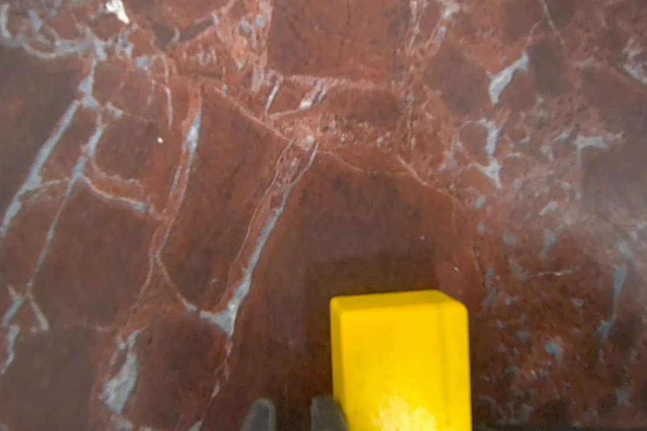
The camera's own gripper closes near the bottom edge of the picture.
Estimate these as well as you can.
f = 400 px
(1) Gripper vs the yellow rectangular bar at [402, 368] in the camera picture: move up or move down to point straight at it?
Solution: up
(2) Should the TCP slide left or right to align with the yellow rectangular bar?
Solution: right
